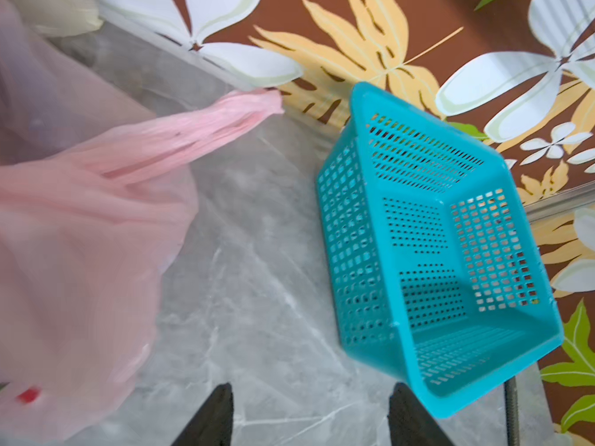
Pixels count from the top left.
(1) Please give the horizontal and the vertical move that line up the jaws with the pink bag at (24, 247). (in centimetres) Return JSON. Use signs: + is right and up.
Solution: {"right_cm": -9.8, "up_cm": 3.8}
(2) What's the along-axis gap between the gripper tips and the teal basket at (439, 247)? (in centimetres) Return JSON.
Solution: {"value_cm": 34.8}
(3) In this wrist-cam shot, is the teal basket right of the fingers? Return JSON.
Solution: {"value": true}
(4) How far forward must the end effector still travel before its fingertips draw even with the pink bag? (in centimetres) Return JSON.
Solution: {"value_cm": 2.7}
